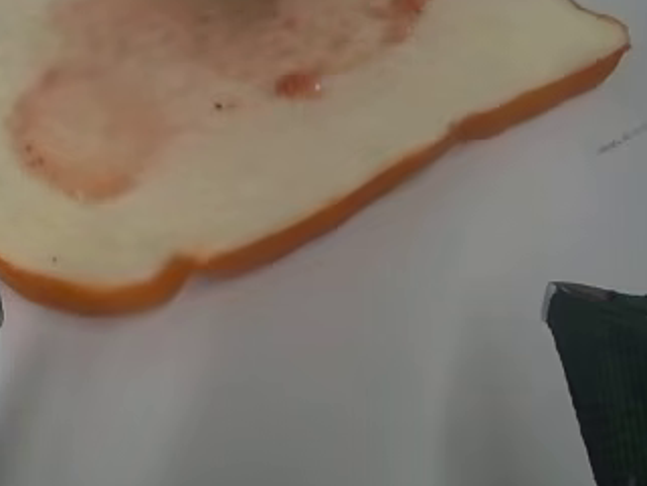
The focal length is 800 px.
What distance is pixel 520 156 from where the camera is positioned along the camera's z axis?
0.565 feet

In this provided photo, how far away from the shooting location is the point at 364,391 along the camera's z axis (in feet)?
0.469

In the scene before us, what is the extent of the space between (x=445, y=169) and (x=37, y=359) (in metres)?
0.090

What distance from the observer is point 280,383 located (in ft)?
0.469

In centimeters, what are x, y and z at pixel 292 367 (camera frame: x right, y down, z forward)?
(-0.6, 2.3, 14.5)

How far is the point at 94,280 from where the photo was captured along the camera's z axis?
0.460 ft

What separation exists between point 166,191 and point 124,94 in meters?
0.027

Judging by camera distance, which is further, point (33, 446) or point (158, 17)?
point (158, 17)

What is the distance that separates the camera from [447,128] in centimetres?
16.4

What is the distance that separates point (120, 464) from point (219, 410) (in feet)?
0.064

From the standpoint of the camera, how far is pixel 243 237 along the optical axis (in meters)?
0.147

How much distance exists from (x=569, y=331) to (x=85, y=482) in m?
0.081

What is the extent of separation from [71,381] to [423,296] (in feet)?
0.220

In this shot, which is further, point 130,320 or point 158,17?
point 158,17

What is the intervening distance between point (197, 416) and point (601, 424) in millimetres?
70

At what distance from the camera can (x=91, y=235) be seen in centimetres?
14.5

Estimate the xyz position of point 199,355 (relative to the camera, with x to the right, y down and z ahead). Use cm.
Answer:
(-2.3, 2.1, 14.5)

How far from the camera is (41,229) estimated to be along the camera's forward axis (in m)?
0.145

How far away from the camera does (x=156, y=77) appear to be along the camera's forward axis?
0.168m

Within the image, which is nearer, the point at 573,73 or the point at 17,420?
the point at 17,420

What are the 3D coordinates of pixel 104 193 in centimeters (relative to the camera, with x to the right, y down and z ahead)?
(-4.3, -0.9, 15.1)
